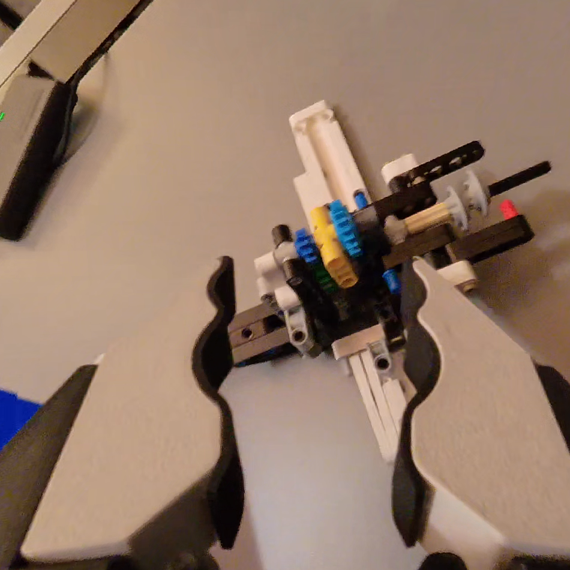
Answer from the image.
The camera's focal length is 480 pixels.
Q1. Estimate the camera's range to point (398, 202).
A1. Approximately 17.9 centimetres.

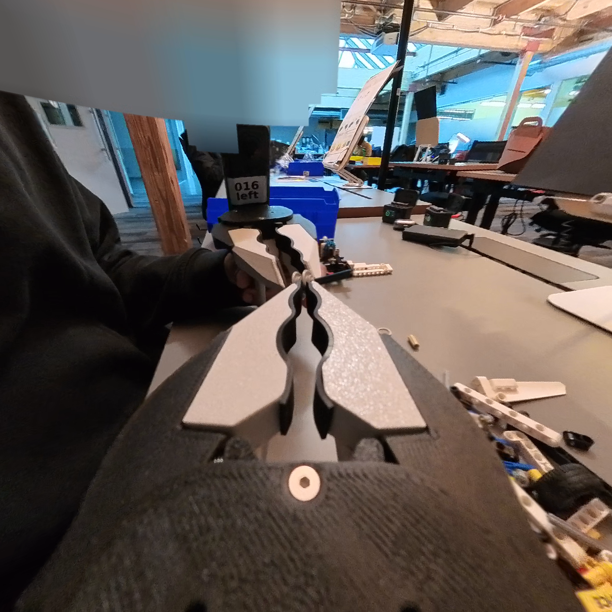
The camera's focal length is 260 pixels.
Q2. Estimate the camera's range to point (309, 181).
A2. Approximately 153.5 centimetres.

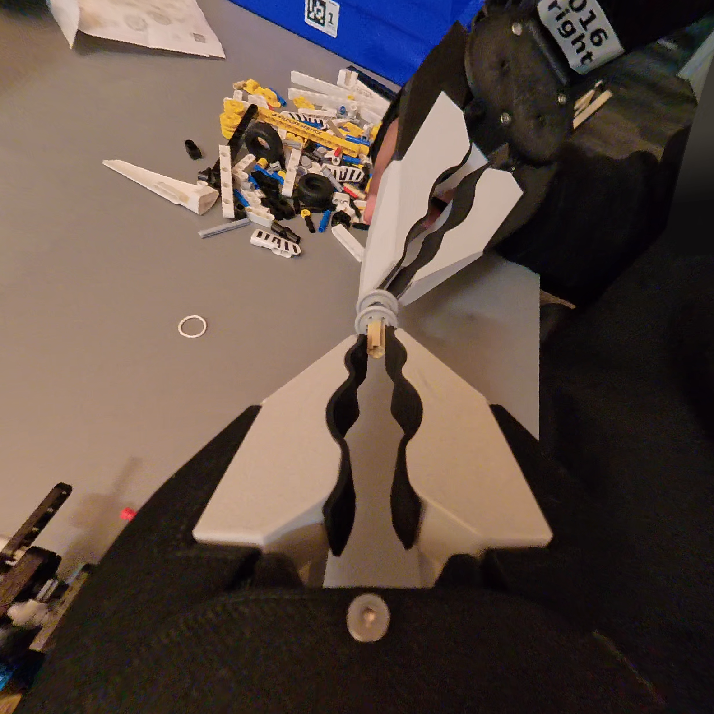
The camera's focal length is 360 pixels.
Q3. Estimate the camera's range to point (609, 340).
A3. Approximately 27.5 centimetres.

